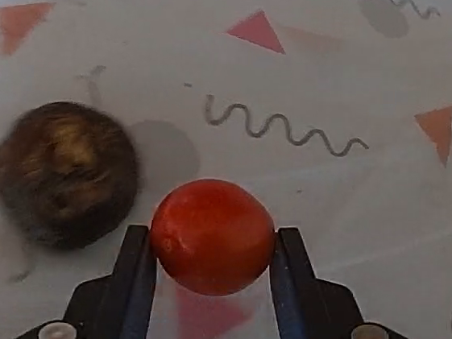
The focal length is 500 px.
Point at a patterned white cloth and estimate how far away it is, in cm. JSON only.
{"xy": [417, 46], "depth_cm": 24.2}
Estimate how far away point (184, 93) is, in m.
0.20
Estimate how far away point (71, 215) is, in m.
0.14
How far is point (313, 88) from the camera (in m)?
0.21
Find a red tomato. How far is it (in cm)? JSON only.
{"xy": [212, 234], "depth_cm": 10.4}
